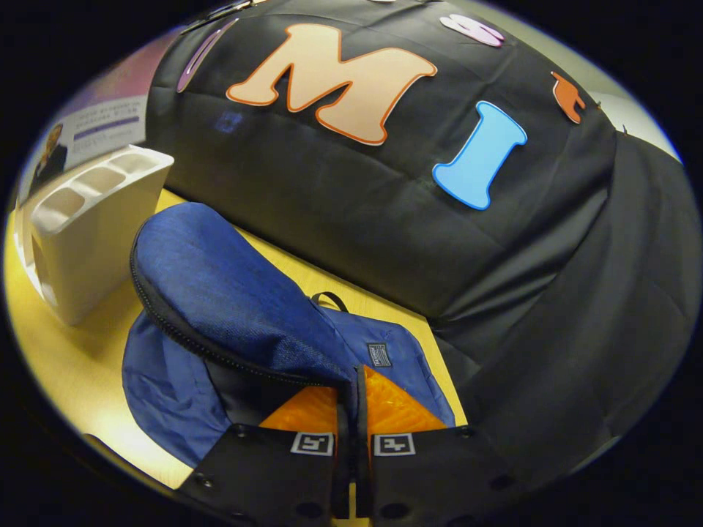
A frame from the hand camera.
I'd like the distance from the camera to the black cloth wall located at (398, 219). Report lengths in cm.
49.8

Does the surface at (553, 233) lie farther from the camera than the surface at (373, 402)?
yes

the surface at (288, 216) further from lens than the surface at (395, 107)
yes

